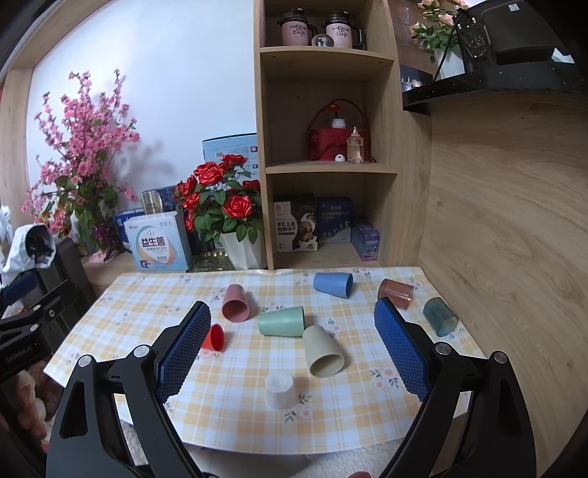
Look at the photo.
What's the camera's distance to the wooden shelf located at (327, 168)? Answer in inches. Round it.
around 25in

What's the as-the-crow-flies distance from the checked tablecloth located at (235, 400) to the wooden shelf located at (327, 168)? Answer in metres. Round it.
around 0.63m

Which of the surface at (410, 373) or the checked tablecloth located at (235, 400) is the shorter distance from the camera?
the surface at (410, 373)

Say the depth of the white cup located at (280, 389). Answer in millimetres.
around 321mm

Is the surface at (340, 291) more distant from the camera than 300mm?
yes

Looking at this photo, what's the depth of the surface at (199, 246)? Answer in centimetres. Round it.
around 98cm

